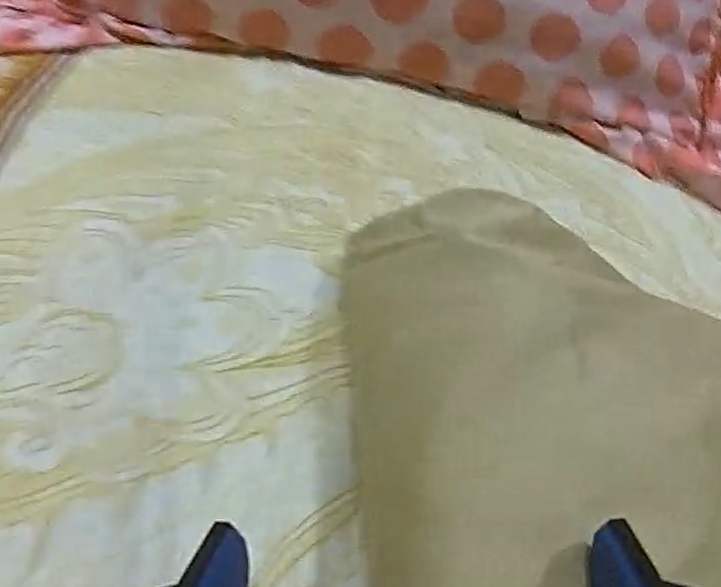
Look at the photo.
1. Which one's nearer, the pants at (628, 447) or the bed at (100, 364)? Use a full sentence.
Comparing how far the pants at (628, 447) and the bed at (100, 364) are from the camera, the nearer is the pants.
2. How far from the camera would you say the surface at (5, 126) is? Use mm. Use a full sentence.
From the lens, the surface at (5, 126) is about 238 mm away.
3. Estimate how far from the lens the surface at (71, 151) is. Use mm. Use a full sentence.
In this image, the depth of the surface at (71, 151) is roughly 234 mm.
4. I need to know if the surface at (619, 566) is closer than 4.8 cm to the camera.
no
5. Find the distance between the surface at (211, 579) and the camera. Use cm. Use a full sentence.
In this image, the depth of the surface at (211, 579) is roughly 9.4 cm.
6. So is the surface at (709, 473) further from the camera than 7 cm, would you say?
yes
